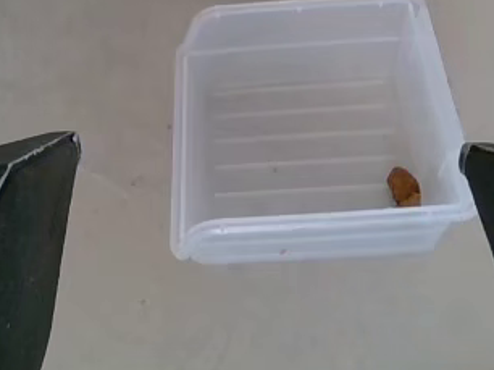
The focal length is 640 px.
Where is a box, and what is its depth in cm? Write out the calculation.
Pixel: (244, 193)
Endpoints: (173, 138), (459, 119)
Span in the image = √((459 - 173)² + (138 - 119)²) = 287 px
Real span ≈ 11.3 cm
Depth = focal length × real span / span in the image = 640 × 11.3 / 287 = 25.2 cm
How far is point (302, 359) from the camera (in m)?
0.224
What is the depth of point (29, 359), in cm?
7.8
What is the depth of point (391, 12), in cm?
27.5
